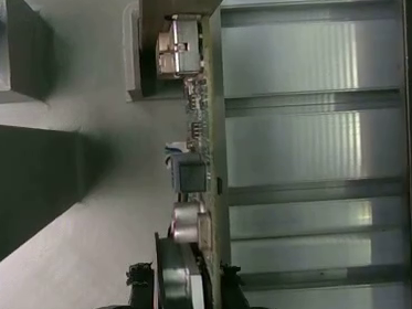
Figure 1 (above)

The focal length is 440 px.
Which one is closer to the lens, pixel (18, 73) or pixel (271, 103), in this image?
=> That would be pixel (18, 73).
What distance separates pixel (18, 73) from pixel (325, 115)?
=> Roughly 131 mm.
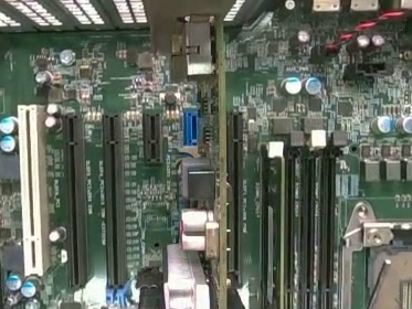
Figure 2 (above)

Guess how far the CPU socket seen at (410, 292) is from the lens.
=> Roughly 241 mm from the viewpoint.
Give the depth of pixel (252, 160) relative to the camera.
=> I'd estimate 230 mm.
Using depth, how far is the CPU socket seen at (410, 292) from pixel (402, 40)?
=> ~132 mm
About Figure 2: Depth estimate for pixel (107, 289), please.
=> Maybe 226 mm.
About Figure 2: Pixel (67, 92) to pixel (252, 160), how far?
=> They're about 102 mm apart.
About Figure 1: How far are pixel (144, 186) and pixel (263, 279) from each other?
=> Roughly 70 mm in a straight line.
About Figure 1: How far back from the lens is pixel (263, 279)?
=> 203 mm.
